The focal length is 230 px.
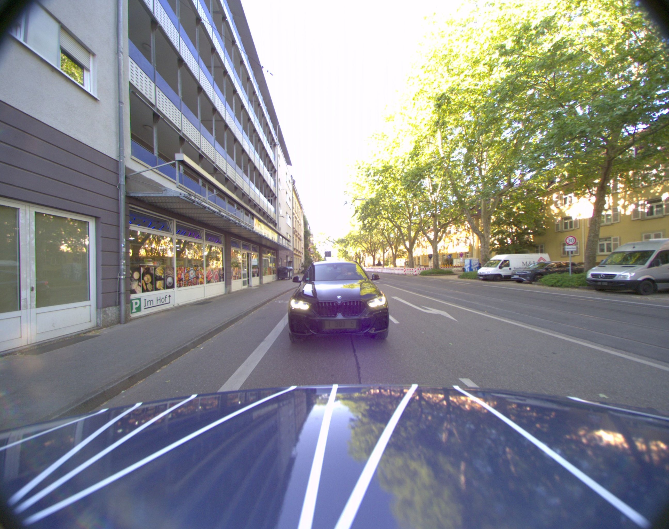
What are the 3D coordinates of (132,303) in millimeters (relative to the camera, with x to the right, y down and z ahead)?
(-5346, 959, 6188)

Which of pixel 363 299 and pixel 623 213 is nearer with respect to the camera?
pixel 363 299

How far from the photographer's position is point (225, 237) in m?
11.8

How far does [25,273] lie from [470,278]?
27.3m

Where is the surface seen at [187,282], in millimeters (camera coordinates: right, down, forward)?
(-5485, 577, 8695)

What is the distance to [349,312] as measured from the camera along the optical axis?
4.23m

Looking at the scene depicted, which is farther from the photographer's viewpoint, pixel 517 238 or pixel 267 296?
pixel 517 238

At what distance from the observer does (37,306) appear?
13.8ft

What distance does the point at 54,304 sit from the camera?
14.6ft

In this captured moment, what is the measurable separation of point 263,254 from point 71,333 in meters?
14.8

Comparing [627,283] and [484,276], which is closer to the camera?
[627,283]

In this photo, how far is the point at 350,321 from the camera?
407cm

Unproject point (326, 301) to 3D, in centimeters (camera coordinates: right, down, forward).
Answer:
(-18, 64, 441)

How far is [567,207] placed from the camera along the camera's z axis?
27172mm

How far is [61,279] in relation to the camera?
459cm

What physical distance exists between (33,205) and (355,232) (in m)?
70.6

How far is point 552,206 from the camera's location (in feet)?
94.9

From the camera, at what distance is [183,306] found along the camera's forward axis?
330 inches

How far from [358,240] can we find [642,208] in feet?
186

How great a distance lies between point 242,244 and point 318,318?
12.3 m

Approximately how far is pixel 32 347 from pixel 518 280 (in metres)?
23.6

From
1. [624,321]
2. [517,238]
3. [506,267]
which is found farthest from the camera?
[517,238]

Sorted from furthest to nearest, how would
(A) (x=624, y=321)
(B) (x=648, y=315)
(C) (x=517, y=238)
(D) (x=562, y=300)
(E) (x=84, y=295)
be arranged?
(C) (x=517, y=238) > (D) (x=562, y=300) > (B) (x=648, y=315) > (A) (x=624, y=321) > (E) (x=84, y=295)
